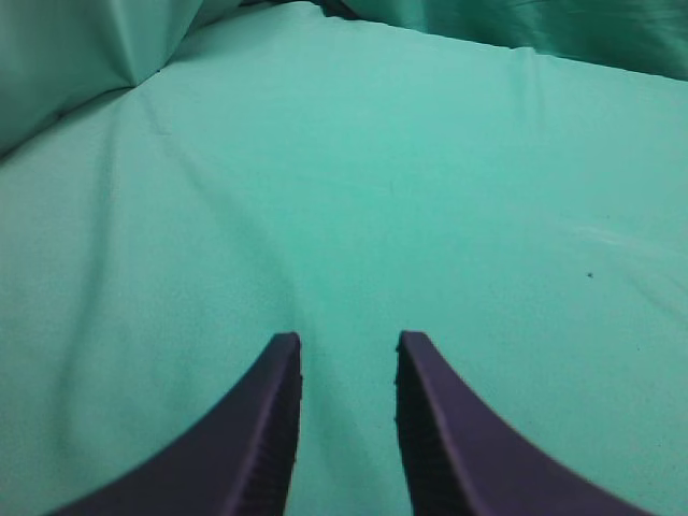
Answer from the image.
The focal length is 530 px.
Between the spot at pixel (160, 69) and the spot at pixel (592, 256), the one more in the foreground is the spot at pixel (592, 256).
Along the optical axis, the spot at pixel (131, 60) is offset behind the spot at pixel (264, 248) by 108 millimeters.
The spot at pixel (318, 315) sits 268 millimeters from the camera.
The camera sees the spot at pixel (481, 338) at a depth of 267 millimeters.
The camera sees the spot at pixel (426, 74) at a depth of 481 millimeters.
